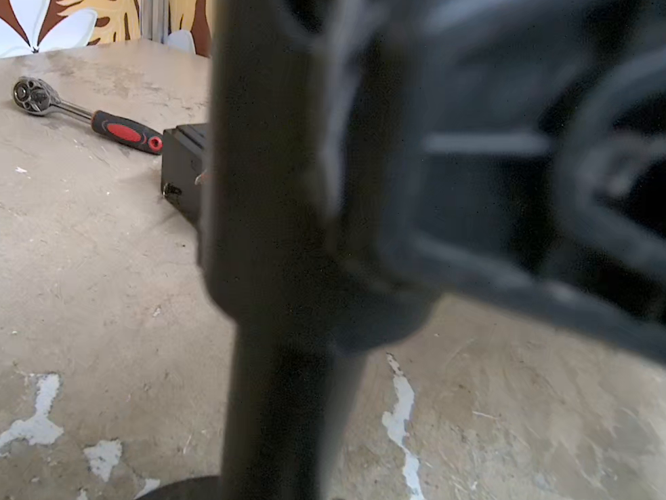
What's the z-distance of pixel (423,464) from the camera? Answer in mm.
195 millimetres
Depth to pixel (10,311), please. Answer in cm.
19.7 centimetres
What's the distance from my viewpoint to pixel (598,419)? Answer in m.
0.246 metres
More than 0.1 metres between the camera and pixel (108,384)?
yes
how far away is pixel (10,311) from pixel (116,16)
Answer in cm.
63.0 centimetres
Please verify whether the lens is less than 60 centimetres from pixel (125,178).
yes
